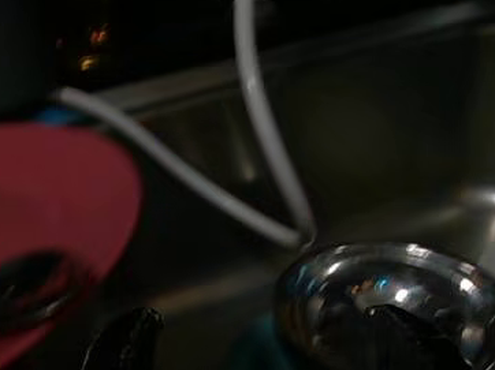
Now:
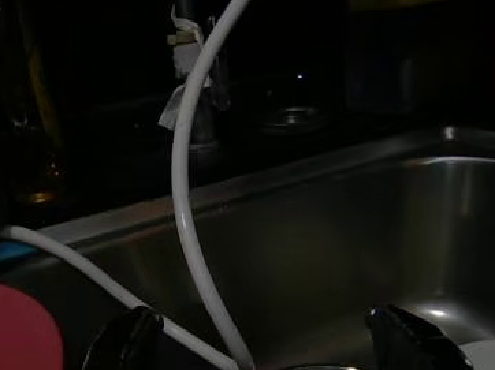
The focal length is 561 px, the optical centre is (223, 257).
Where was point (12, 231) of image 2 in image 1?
[63, 94]
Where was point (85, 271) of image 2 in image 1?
[139, 137]
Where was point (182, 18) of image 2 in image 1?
out of view
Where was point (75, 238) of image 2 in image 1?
[128, 103]
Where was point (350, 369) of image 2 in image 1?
[411, 247]
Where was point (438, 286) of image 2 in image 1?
out of view
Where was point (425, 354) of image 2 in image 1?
on the gripper
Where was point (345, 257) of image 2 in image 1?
[406, 133]
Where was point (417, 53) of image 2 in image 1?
out of view
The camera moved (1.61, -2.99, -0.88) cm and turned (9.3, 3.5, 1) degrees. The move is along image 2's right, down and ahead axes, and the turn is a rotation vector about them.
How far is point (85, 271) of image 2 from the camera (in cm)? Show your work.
Same point in image 1: (139, 137)
Lens distortion: small
Corrected for the turn = (139, 137) rotated by (-9.3, -3.5, -1) degrees = (104, 231)
Shift in y = 231 - 271 = -40 px
Pixels from centre = 231 - 257 = -26 px
Depth = (focal length * move down - pixels from centre * move ahead) / shift = (561 * (-2.99) - (-26) * (-0.88)) / (-40) = (-1677.39 - 22.88) / (-40) = -1700.27 / (-40) = 42.5 cm
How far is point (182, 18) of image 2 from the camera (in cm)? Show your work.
Same point in image 1: out of view, so can't triangulate
Depth ~ 46.1 cm
